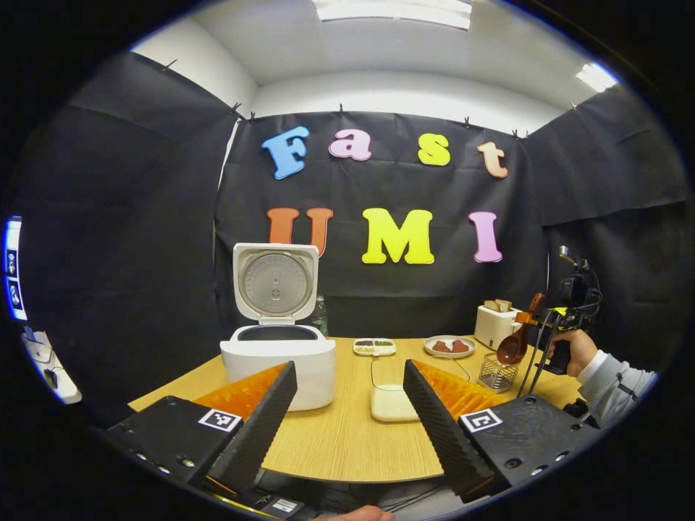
Q: Estimate the camera's range to the plate @ (449, 346).
A: 68.4 cm.
Q: How far is the white rice cooker @ (276, 357) from where the picture was taken?
A: 34.5 cm.
Q: How much depth separates the white toaster @ (494, 325) from the spot at pixel (208, 187)?
A: 27.6 cm.
